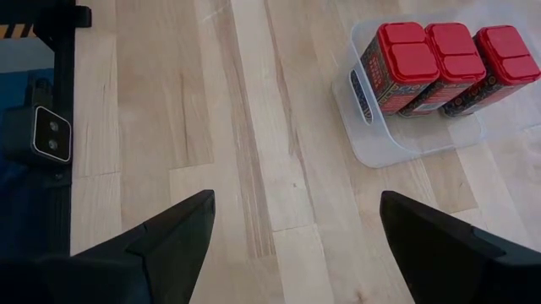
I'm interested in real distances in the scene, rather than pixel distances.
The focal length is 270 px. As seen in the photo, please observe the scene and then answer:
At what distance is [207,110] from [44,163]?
6.14 inches

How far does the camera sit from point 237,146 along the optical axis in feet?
0.967

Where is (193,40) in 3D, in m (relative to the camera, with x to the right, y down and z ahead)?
(-0.093, -0.134, 0.328)

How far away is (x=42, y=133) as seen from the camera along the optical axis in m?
0.234

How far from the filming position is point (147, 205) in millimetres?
266

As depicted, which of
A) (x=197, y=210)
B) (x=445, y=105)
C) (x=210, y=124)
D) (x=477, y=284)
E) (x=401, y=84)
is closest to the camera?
(x=477, y=284)

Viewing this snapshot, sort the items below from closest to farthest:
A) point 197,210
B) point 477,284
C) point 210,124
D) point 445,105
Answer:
1. point 477,284
2. point 197,210
3. point 210,124
4. point 445,105

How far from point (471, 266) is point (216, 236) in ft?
0.757

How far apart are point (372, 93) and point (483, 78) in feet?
0.419

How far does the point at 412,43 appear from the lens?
0.252 metres

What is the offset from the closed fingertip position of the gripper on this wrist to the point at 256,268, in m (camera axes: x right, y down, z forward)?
(-0.024, 0.092, 0.151)

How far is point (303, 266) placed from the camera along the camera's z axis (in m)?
0.265

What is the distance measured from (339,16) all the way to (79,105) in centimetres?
33.2

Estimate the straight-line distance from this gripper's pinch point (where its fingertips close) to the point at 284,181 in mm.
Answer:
180

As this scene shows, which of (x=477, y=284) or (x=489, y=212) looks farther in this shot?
(x=489, y=212)

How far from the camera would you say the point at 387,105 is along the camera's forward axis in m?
0.283

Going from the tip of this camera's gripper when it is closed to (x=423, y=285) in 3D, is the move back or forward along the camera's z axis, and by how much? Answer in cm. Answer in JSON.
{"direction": "back", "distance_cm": 2.8}

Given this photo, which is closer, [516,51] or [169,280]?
[169,280]

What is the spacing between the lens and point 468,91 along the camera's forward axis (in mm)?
290

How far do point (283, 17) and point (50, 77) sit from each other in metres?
0.282

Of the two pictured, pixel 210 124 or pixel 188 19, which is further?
pixel 188 19

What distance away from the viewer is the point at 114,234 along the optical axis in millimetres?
256

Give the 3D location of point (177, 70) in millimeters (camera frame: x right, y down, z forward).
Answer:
(-107, -94, 314)

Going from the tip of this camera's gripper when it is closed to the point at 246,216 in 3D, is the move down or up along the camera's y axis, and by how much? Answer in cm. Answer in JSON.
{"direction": "down", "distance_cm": 4.6}

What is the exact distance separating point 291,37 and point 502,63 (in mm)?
222

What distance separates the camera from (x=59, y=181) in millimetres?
261

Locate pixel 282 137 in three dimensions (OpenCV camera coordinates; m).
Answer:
(0.013, -0.017, 0.304)
